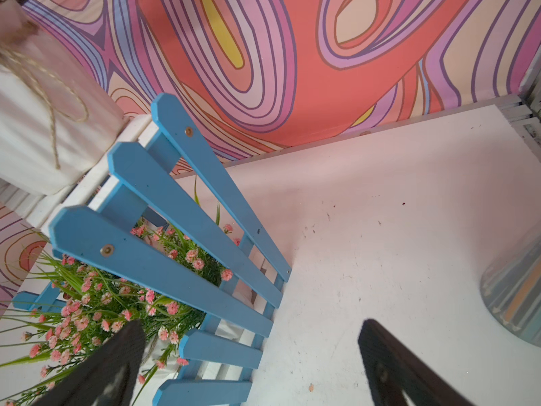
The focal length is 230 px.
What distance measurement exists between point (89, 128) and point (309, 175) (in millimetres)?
363

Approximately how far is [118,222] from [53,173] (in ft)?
0.255

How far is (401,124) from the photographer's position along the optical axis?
45.0cm

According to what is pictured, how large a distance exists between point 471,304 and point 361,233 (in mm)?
137

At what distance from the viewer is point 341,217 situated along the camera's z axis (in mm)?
382

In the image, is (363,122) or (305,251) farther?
(363,122)

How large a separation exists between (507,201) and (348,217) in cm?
19.3

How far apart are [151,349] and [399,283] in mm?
298

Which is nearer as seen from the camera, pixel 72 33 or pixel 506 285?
pixel 506 285

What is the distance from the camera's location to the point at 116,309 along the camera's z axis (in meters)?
0.242

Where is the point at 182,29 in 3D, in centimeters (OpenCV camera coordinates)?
(-15.1, -27.4, 37.4)

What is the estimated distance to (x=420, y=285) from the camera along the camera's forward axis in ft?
0.980

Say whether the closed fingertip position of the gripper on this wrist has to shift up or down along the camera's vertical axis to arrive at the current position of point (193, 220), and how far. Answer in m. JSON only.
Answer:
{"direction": "up", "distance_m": 0.039}

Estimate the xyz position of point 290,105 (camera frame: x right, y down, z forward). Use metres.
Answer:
(0.038, -0.183, 0.461)

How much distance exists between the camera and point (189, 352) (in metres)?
0.184

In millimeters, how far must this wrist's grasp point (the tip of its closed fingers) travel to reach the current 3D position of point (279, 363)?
253

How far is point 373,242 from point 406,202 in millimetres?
80

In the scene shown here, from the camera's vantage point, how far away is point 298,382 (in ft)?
0.931

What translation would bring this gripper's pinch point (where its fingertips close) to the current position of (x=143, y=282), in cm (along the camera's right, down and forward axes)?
(-7.3, -0.4, 4.2)

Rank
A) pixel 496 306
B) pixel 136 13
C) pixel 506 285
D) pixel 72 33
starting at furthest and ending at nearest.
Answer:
pixel 72 33
pixel 136 13
pixel 496 306
pixel 506 285

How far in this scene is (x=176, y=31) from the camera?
377mm

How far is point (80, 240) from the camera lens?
0.342ft

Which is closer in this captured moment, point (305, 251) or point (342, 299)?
point (342, 299)

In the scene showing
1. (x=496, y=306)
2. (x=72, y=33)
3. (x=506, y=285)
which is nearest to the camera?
(x=506, y=285)

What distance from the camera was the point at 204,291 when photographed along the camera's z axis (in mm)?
187

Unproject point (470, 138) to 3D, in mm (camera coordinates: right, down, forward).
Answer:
(314, -95, 384)

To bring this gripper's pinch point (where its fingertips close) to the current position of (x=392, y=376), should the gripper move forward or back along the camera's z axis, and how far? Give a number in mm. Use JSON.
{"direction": "back", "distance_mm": 17}
